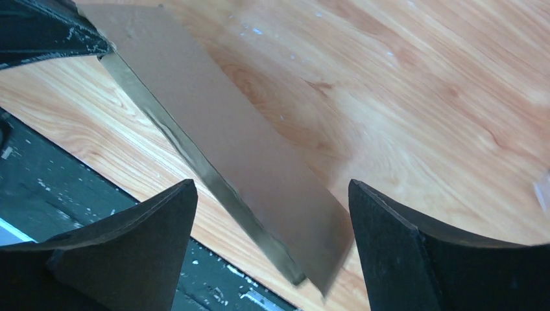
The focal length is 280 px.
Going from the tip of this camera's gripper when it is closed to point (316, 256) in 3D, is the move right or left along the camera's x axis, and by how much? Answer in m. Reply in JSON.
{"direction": "right", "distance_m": 0.027}

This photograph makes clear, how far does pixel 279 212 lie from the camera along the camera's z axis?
13.3 centimetres

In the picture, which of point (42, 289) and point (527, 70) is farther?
point (527, 70)

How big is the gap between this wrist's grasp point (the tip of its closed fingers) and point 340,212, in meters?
0.047

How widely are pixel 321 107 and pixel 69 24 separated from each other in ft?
0.610

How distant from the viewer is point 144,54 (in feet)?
0.459

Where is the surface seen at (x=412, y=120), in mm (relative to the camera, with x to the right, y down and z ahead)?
(123, -30, 243)

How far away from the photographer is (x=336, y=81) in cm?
24.4

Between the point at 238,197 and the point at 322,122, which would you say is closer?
the point at 238,197

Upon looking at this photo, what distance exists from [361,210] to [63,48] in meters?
0.173

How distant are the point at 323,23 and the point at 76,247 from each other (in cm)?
23.6

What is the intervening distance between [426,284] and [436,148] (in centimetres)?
20.6

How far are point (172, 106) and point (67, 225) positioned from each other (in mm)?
275

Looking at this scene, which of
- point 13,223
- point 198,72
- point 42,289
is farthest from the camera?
point 13,223

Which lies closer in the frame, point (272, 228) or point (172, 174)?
point (272, 228)

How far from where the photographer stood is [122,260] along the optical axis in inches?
3.06

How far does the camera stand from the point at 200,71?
155mm

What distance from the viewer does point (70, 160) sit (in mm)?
297

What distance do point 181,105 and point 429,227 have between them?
0.115 metres

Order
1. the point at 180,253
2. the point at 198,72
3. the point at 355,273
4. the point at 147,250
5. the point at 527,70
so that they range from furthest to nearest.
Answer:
the point at 355,273 → the point at 527,70 → the point at 198,72 → the point at 180,253 → the point at 147,250

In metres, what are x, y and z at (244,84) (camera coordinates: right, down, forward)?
(-0.025, -0.064, 0.256)

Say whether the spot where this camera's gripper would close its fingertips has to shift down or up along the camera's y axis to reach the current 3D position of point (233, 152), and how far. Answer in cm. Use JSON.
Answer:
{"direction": "up", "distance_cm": 1.9}

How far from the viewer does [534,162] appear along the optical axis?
236mm

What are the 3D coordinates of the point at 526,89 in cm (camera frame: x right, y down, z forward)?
(20.8, -5.3, 22.5)

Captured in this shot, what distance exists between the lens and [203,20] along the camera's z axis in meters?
0.248

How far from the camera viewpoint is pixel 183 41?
0.161m

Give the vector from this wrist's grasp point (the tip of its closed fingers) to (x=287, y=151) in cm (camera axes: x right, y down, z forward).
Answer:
(1.5, -2.0, 1.1)
